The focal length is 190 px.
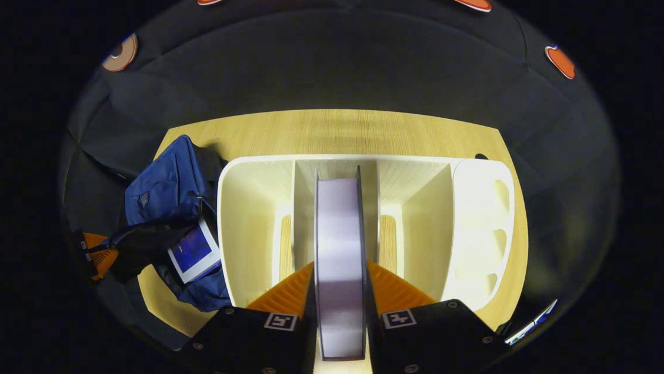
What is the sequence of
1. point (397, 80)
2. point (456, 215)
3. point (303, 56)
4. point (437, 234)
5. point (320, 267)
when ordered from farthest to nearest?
1. point (397, 80)
2. point (303, 56)
3. point (437, 234)
4. point (456, 215)
5. point (320, 267)

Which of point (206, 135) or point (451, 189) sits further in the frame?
point (206, 135)

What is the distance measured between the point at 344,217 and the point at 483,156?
1.544 feet

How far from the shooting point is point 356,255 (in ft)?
0.409

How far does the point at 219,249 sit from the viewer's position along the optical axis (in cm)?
26.5

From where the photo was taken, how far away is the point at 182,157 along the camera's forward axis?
0.283 meters

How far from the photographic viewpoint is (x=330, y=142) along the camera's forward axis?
40.4cm

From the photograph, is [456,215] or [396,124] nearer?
[456,215]

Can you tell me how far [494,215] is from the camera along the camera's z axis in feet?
0.518

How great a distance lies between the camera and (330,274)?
118 millimetres

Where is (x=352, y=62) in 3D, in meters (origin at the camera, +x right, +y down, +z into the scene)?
(0.034, -0.236, 0.252)

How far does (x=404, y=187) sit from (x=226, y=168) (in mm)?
220

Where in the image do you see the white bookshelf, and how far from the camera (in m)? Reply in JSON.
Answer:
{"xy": [250, 217], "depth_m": 0.254}

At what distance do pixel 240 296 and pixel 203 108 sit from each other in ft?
1.639

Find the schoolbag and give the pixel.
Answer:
(162,188)

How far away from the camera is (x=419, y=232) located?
0.253m

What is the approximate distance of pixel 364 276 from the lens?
11.4 centimetres

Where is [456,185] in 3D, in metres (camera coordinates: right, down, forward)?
(0.132, -0.002, 0.169)

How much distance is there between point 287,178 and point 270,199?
91 mm
